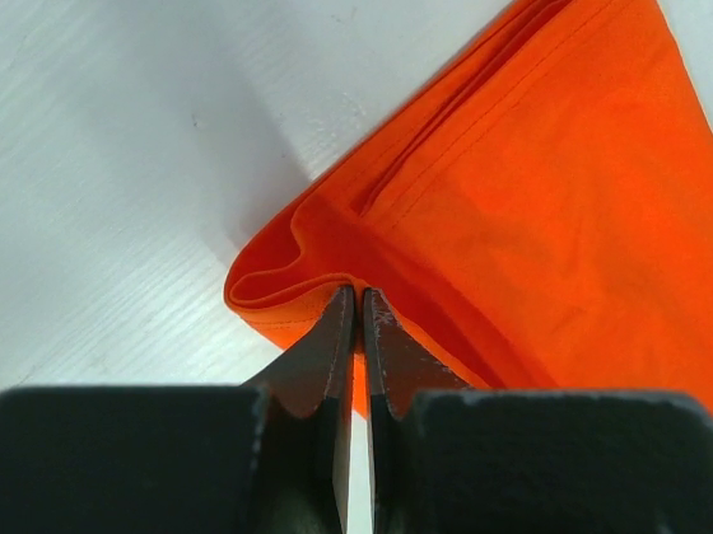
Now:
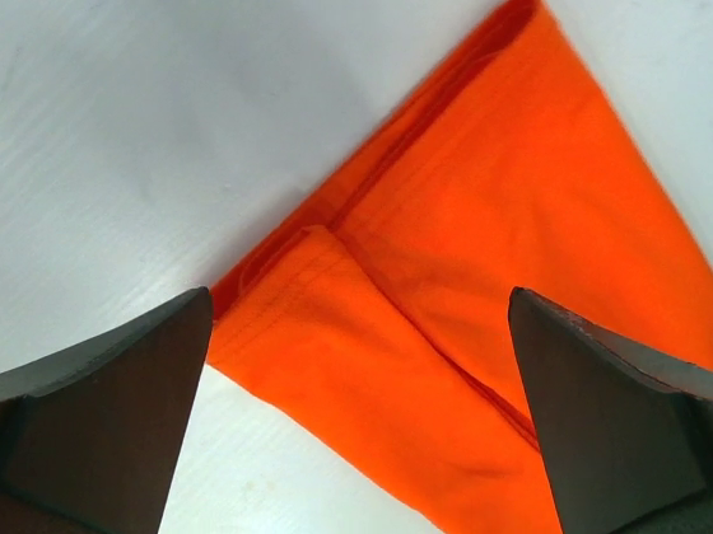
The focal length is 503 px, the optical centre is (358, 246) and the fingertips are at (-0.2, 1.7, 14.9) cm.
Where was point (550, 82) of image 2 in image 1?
[626, 30]
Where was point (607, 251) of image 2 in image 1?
[660, 219]
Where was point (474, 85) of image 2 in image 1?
[547, 29]
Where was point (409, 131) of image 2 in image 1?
[474, 76]
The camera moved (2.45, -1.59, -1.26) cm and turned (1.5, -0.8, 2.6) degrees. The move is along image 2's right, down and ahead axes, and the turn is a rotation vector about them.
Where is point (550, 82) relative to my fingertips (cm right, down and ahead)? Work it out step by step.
In image 1: (626, 30)
Lens distortion: small
With the camera's turn undone = (626, 30) rotated by (-1.5, 0.8, -2.6) degrees = (622, 32)
Shift in x = 622 − 550 = 72 px
Pixels from centre = 622 − 358 = 264 px
Depth = (focal length × move right − pixels from centre × move ahead) ÷ shift = (503 × 2.45 − 264 × (-1.26)) ÷ 72 = (1232.35 − (-332.64)) ÷ 72 = 1564.99 ÷ 72 = 21.7 cm
Right of the camera ≈ 8.4 cm
Down from the camera ≈ -7.2 cm
From the fingertips = (right, down, depth) − fingertips = (8.4, -7.2, 21.7) − (-0.2, 1.7, 14.9) = (8.6, -8.9, 6.8) cm
Between the fingers? no
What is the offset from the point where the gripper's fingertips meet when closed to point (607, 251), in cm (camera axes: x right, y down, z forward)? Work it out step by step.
In image 1: (660, 219)
Lens distortion: small
With the camera's turn undone = (660, 219) rotated by (-1.5, 0.8, -2.6) degrees = (668, 218)
Shift in x = 668 − 607 = 61 px
Pixels from centre = 668 − 358 = 310 px
Depth = (focal length × move right − pixels from centre × move ahead) ÷ shift = (503 × 2.45 − 310 × (-1.26)) ÷ 61 = (1232.35 − (-390.6)) ÷ 61 = 1622.95 ÷ 61 = 26.6 cm
Right of the camera ≈ 13.4 cm
Down from the camera ≈ 0.2 cm
From the fingertips = (right, down, depth) − fingertips = (13.4, 0.2, 26.6) − (-0.2, 1.7, 14.9) = (13.6, -1.5, 11.7) cm
Between the fingers? no
